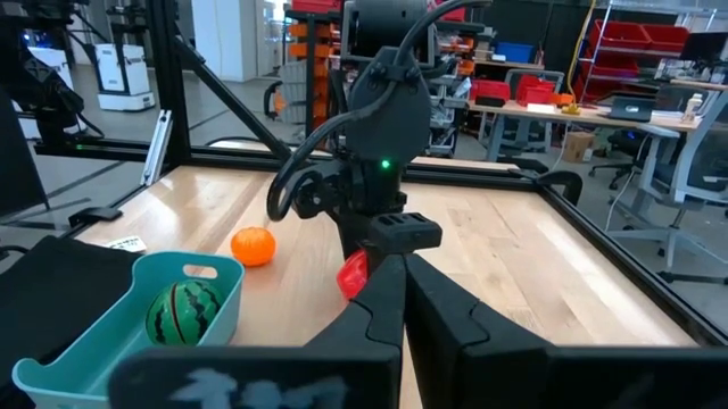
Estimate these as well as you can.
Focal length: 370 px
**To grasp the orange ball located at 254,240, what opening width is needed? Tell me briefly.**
Best guess: 5.1cm.

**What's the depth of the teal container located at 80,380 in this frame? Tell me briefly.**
26.9cm or so.

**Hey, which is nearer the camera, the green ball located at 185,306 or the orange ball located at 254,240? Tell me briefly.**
The green ball, by the look of it.

